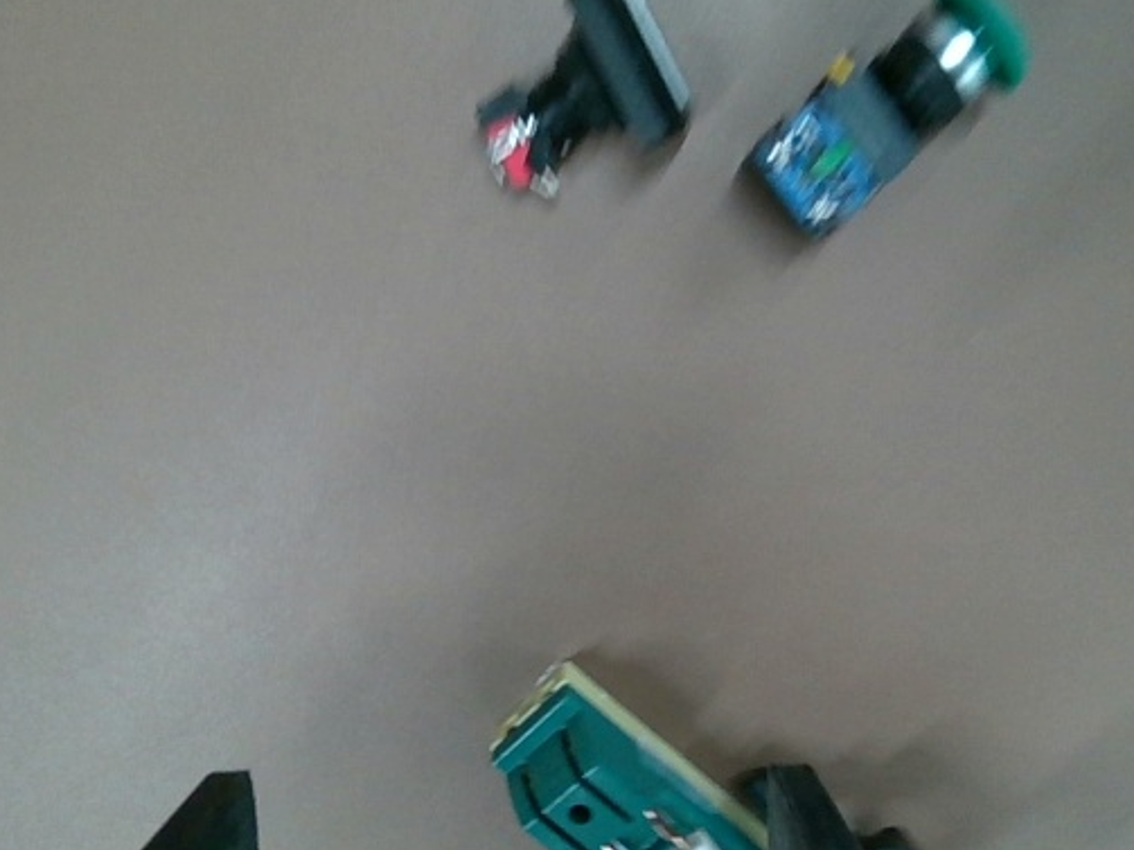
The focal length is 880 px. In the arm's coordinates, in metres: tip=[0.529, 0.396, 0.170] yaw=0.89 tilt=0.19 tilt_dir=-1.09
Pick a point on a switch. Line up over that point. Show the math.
Switch: pixel (618, 794)
Where the gripper would land: (571, 498)
Gap right in the picture ≈ 0.018 m
Gap up in the picture ≈ -0.096 m
Picture right, in the arm's axes = (cos(yaw), sin(yaw)) = (cos(0.89), sin(0.89)) = (0.629, 0.777)
Picture up, in the arm's axes = (-sin(yaw), cos(yaw)) = (-0.777, 0.629)
Move = gap right * picture right + gap up * picture up = 0.018 * (0.629, 0.777) + (-0.096) * (-0.777, 0.629) = (0.086, -0.046) m
New position = tip + move = (0.529, 0.396) + (0.086, -0.046) = (0.615, 0.350) m
Distance to move = sqrt(0.086^2 + (-0.046)^2) = 0.098 m
Already lined up (within 0.02 m)? 0.098 >= 0.02, so no
